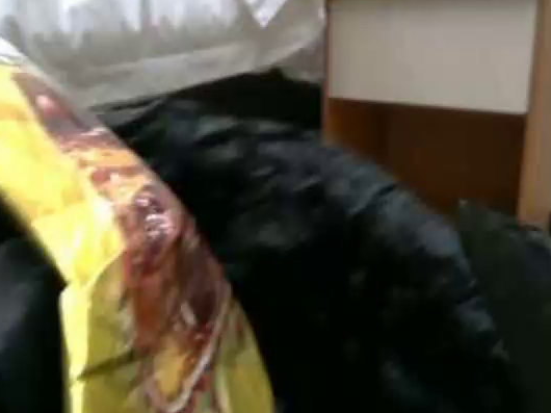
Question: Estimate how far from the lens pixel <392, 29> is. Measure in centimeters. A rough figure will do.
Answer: roughly 93cm

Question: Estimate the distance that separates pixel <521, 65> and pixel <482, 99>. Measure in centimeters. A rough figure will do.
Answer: roughly 7cm

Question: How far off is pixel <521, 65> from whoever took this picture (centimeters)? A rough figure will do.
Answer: roughly 83cm

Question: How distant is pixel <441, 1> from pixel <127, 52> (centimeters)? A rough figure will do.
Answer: roughly 53cm

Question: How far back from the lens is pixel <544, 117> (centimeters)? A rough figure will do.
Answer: roughly 92cm

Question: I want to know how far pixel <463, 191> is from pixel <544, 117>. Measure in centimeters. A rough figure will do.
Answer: roughly 33cm

